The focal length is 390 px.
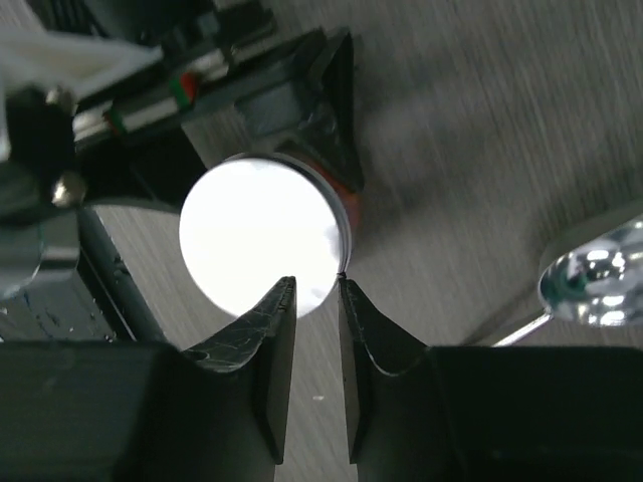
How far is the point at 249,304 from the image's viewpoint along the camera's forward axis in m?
0.192

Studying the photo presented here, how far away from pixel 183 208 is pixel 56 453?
0.540 feet

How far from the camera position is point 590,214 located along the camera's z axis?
0.212 m

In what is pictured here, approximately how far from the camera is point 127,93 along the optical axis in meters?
0.108

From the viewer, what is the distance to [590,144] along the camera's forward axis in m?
0.201

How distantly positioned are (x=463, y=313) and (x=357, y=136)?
0.416ft

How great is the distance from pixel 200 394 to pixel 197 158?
19.7cm

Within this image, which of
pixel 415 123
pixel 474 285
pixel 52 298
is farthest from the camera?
pixel 52 298

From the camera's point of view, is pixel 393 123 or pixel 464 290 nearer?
pixel 393 123

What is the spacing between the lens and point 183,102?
0.107 metres

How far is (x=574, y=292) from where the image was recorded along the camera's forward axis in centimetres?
20.8

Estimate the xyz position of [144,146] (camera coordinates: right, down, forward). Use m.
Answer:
(-0.086, -0.045, 0.188)

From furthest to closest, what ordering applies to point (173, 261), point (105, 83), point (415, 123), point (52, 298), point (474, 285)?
point (52, 298), point (173, 261), point (474, 285), point (415, 123), point (105, 83)

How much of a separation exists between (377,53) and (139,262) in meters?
0.211

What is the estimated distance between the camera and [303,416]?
0.972ft

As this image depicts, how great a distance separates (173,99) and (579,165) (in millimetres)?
201

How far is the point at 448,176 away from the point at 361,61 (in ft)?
0.258

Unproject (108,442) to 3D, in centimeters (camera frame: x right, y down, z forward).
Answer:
(-1.7, 1.6, 3.1)

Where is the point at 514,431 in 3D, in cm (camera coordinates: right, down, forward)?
(1.5, 1.5, 3.1)

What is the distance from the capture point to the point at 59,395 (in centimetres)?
3.3

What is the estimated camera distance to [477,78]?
0.202 m

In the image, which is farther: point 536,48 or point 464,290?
point 464,290

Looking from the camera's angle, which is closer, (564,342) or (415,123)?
(415,123)
